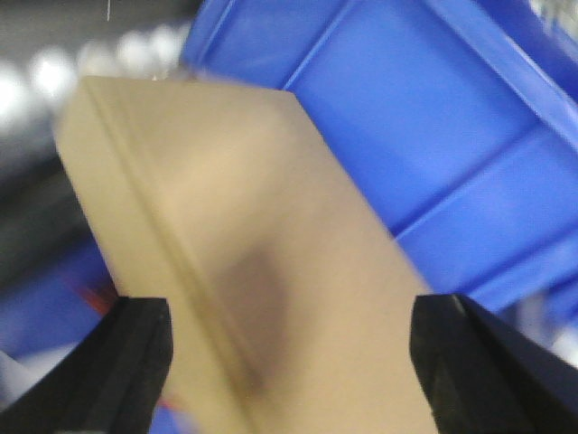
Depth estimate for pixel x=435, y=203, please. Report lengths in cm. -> around 30.4 cm
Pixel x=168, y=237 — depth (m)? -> around 0.180 m
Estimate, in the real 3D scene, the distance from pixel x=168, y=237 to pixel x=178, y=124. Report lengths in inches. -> around 2.5 in
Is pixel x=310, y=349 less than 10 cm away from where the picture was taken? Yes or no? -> no
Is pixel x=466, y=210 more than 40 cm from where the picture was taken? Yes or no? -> no
